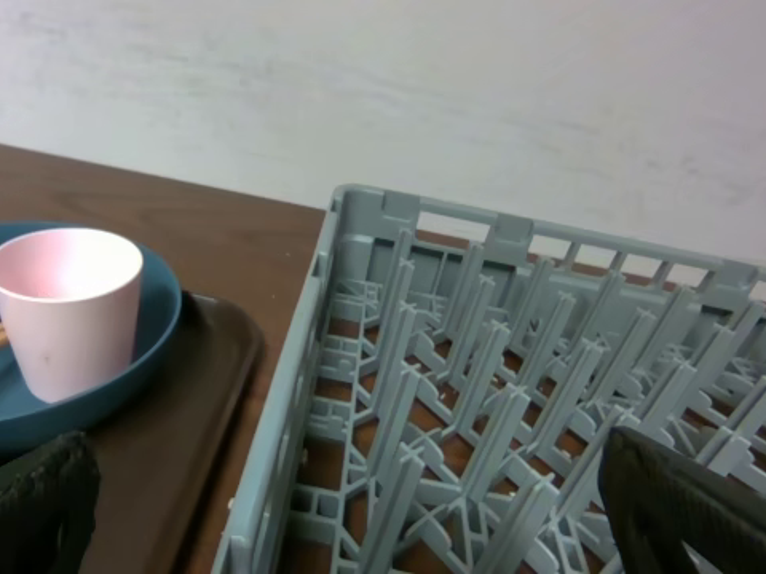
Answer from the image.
In standard image coordinates, is the x value of the pink cup less than half the image width? yes
To drag the pink cup toward the middle of the image, which side of it do you hold, left or right? right
